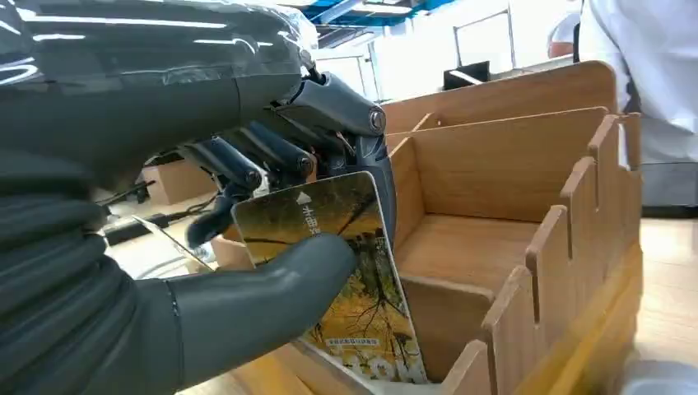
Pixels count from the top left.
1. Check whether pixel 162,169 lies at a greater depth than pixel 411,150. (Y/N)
Y.
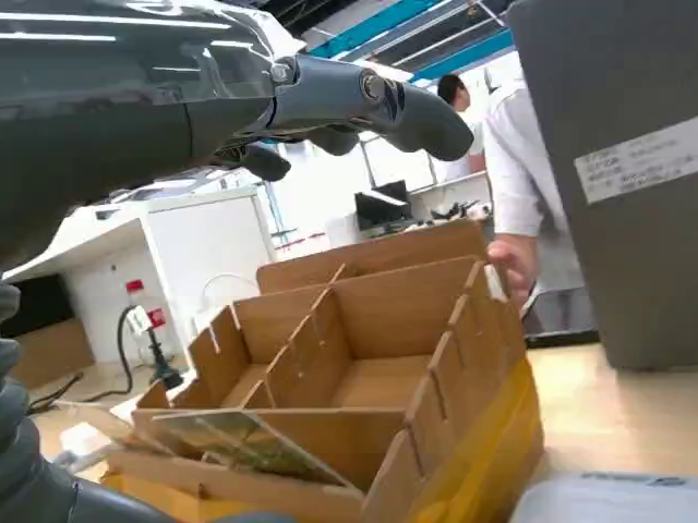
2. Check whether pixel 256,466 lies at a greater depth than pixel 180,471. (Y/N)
N.
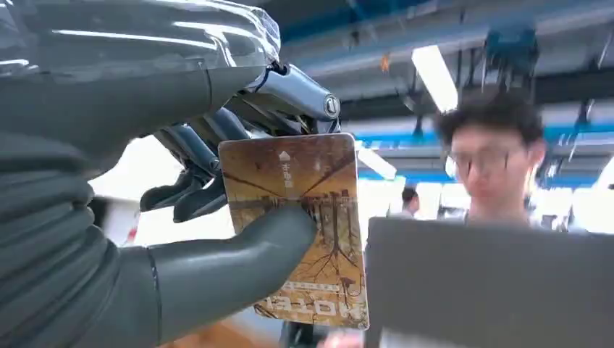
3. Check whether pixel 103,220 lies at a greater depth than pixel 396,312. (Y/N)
Y.
